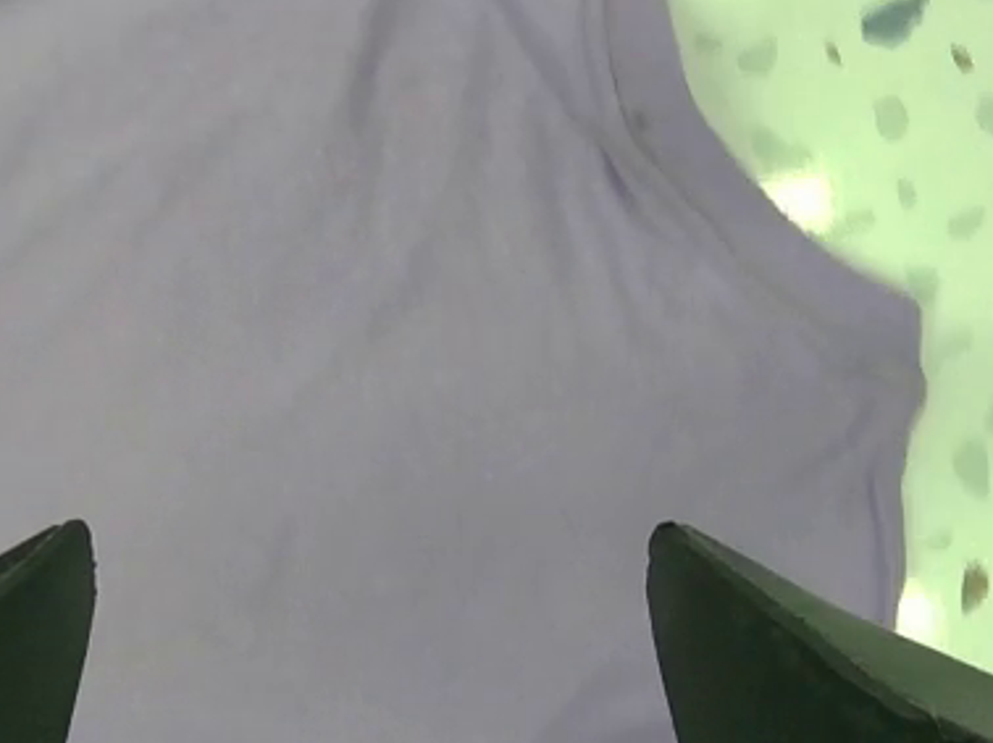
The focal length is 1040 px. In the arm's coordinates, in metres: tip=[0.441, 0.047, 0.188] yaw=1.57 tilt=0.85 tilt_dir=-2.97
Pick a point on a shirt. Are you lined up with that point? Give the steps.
Shirt: pixel (177, 253)
Going straight down, the gripper lands at: (481, 461)
Offset right in the picture ≈ -0.098 m
Offset up in the picture ≈ 0.066 m
Picture right, in the arm's axes = (cos(yaw), sin(yaw)) = (cos(1.57), sin(1.57)) = (0.001, 1.000)
Picture up, in the arm's axes = (-sin(yaw), cos(yaw)) = (-1.000, 0.001)
Move = offset right × picture right + offset up × picture up = -0.098 × (0.001, 1.000) + 0.066 × (-1.000, 0.001) = (-0.066, -0.098) m
Goal = tip + move = (0.441, 0.047) + (-0.066, -0.098) = (0.375, -0.051) m
Length of the move = √((-0.066)² + (-0.098)²) = 0.118 m
Lined up (within 0.02 m)? 0.118 ≥ 0.02, so no
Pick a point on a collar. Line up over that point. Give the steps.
Collar: pixel (673, 72)
Going straight down, the gripper lands at: (481, 461)
Offset right in the picture ≈ 0.057 m
Offset up in the picture ≈ 0.116 m
Picture right, in the arm's axes = (cos(yaw), sin(yaw)) = (cos(1.57), sin(1.57)) = (0.001, 1.000)
Picture up, in the arm's axes = (-sin(yaw), cos(yaw)) = (-1.000, 0.001)
Move = offset right × picture right + offset up × picture up = 0.057 × (0.001, 1.000) + 0.116 × (-1.000, 0.001) = (-0.116, 0.057) m
Goal = tip + move = (0.441, 0.047) + (-0.116, 0.057) = (0.325, 0.104) m
Length of the move = √((-0.116)² + 0.057²) = 0.129 m
Lined up to begin with (within 0.02 m)? 0.129 ≥ 0.02, so no
